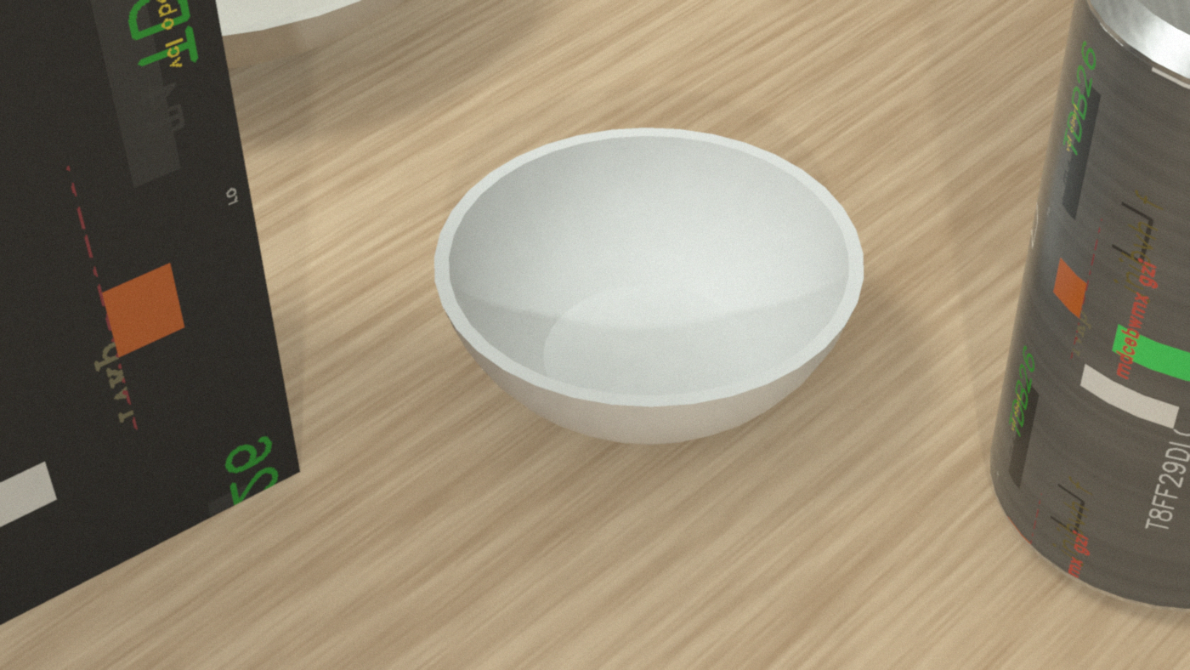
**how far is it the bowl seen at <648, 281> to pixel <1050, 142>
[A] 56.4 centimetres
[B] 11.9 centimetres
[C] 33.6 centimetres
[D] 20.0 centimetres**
B

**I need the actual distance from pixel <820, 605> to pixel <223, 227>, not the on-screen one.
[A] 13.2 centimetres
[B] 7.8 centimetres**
A

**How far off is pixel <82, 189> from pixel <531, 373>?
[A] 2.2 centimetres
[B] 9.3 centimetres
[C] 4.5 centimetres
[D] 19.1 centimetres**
B

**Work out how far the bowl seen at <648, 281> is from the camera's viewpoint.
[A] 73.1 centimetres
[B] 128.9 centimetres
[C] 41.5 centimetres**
C

